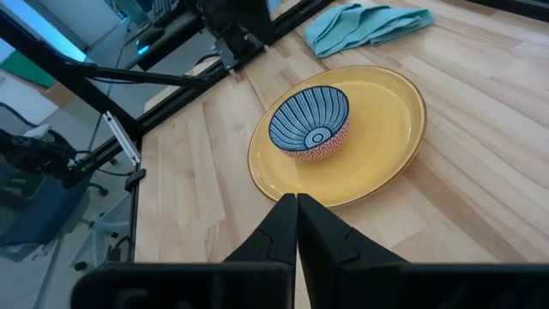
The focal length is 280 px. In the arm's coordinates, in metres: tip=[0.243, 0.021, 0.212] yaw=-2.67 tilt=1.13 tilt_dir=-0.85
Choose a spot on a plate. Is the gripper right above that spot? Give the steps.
Plate: pixel (340, 178)
Spot straight below the gripper: below the image
Error right in the image: about -0.027 m
Error up in the image: about 0.162 m
Image right, in the arm's axes = (cos(yaw), sin(yaw)) = (cos(-2.67), sin(-2.67)) = (-0.891, -0.454)
Image up, in the arm's axes = (-sin(yaw), cos(yaw)) = (0.454, -0.891)
Move = error right * image right + error up * image up = -0.027 * (-0.891, -0.454) + 0.162 * (0.454, -0.891) = (0.098, -0.132) m
Goal = tip + move = (0.243, 0.021) + (0.098, -0.132) = (0.341, -0.111) m
Length of the move = sqrt(0.098^2 + (-0.132)^2) = 0.164 m
Lined up (within 0.02 m)? 0.164 >= 0.02, so no
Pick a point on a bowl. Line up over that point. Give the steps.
Bowl: pixel (310, 124)
Spot straight below the gripper: below the image
Error right in the image: about -0.052 m
Error up in the image: about 0.259 m
Image right, in the arm's axes = (cos(yaw), sin(yaw)) = (cos(-2.67), sin(-2.67)) = (-0.891, -0.454)
Image up, in the arm's axes = (-sin(yaw), cos(yaw)) = (0.454, -0.891)
Move = error right * image right + error up * image up = -0.052 * (-0.891, -0.454) + 0.259 * (0.454, -0.891) = (0.164, -0.207) m
Goal = tip + move = (0.243, 0.021) + (0.164, -0.207) = (0.407, -0.186) m
Length of the move = sqrt(0.164^2 + (-0.207)^2) = 0.264 m
Lined up before the move (within 0.02 m)? 0.264 >= 0.02, so no
